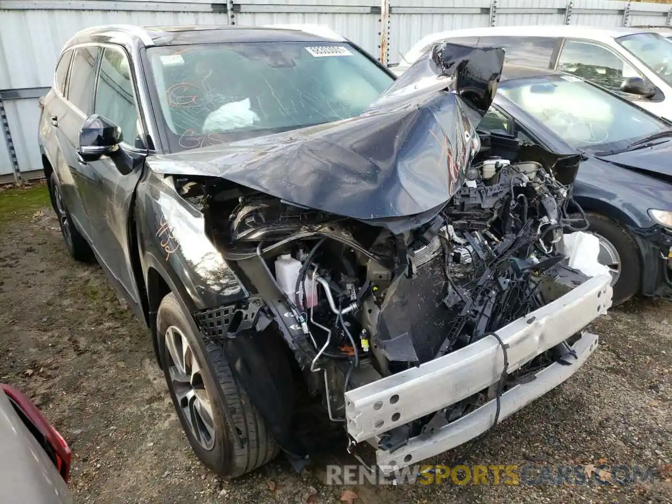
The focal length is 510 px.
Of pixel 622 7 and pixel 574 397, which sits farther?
pixel 622 7

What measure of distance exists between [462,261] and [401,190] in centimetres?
62

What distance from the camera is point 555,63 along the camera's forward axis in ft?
21.1

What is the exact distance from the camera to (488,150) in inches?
127

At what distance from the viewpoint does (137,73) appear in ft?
9.30

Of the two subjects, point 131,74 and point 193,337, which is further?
point 131,74

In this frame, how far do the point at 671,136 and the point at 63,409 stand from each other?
4.98 m

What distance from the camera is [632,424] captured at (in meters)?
2.69

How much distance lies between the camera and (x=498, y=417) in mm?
2100

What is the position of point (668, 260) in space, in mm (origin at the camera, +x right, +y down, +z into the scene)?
(2249, 55, 3441)

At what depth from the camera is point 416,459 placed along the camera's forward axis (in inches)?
74.5

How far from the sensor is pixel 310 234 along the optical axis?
6.25 feet

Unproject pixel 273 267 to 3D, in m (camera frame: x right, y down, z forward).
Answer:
(-0.25, 0.06, 2.03)

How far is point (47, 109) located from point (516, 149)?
3980mm

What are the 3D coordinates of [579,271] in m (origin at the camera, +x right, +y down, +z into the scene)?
(1.26, 0.10, 2.63)

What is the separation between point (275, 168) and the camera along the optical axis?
187cm

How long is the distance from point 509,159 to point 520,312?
115cm

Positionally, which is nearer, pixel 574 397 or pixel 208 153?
pixel 208 153

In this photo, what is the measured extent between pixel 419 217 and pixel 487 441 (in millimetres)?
1372

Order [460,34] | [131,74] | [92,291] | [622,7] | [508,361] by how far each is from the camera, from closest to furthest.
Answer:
[508,361] → [131,74] → [92,291] → [460,34] → [622,7]

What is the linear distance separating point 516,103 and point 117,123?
3.08m

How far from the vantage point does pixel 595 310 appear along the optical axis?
2346mm

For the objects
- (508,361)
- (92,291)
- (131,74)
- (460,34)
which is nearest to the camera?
(508,361)
